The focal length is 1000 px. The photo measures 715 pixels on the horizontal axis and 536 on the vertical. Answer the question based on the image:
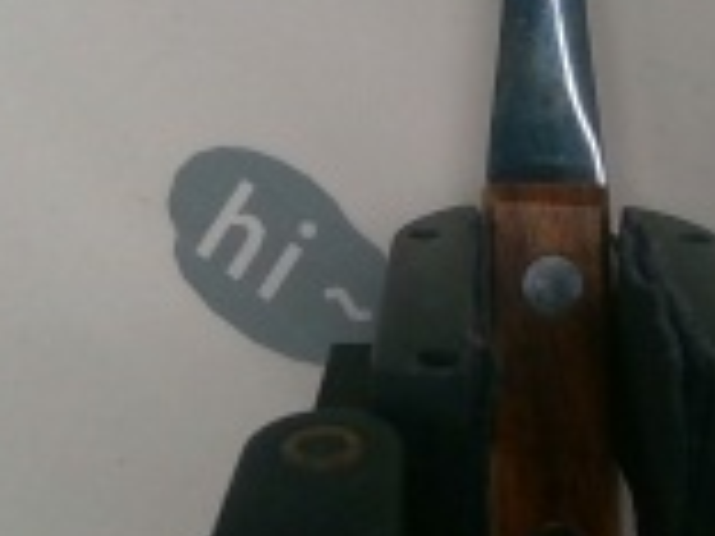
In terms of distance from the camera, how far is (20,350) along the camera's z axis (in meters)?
0.12

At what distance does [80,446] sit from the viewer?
11.8 centimetres

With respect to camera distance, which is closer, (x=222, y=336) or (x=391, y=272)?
(x=391, y=272)

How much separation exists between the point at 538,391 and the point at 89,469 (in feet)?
0.18

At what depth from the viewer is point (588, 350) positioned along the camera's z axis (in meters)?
0.09

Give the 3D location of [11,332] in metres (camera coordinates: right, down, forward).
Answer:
(-0.039, 0.007, 0.120)

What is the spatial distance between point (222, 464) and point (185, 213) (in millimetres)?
29

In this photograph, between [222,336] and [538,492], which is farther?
[222,336]

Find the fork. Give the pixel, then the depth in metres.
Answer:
(552, 180), 0.094 metres

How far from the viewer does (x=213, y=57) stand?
0.12 metres

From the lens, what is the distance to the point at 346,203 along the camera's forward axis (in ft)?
0.37

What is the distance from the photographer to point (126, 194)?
0.12 m

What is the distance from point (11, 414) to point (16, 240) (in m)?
0.02

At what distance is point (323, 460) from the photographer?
0.227 feet

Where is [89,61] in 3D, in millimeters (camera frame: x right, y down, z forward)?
(-31, -24, 121)

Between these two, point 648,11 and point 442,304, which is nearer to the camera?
point 442,304

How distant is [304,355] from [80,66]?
4.3 centimetres

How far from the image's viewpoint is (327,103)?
115mm
